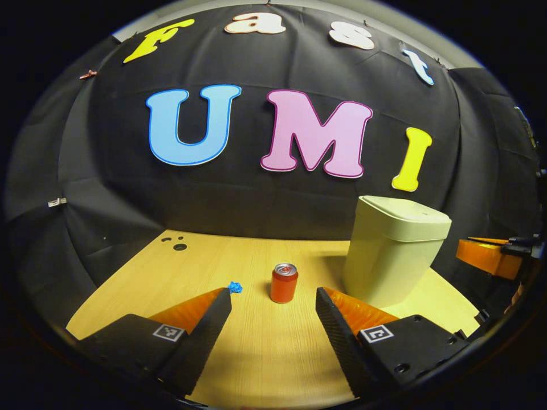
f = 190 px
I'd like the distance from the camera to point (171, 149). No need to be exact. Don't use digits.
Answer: fifty-four centimetres
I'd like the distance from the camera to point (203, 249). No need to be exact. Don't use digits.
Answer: sixty-two centimetres
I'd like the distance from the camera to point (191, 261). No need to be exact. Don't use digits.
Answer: fifty-four centimetres
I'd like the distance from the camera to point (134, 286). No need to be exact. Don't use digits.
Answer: thirty-five centimetres
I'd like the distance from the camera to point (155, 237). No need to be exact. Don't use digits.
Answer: sixty-nine centimetres
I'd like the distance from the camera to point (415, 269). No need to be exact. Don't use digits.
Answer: twenty-eight centimetres
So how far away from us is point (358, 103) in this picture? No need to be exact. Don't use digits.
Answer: forty-nine centimetres
